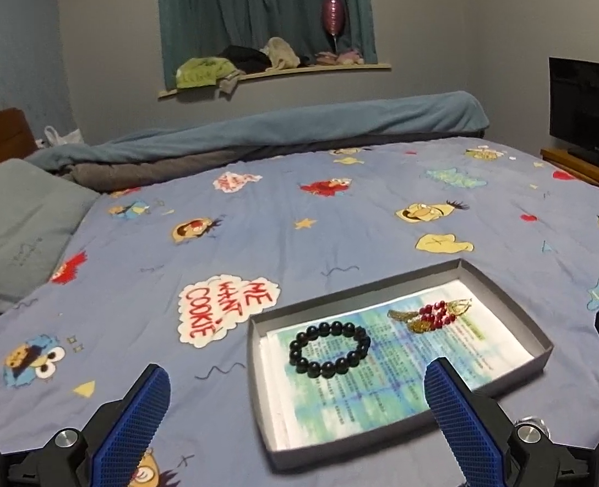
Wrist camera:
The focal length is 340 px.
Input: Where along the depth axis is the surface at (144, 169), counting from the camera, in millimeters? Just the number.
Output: 1105
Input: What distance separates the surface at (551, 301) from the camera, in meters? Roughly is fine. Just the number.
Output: 0.36
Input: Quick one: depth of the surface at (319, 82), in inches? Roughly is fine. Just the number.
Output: 86
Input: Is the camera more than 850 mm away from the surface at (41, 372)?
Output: No
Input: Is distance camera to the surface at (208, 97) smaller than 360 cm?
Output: Yes
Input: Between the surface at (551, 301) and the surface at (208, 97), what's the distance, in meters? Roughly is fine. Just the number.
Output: 2.26
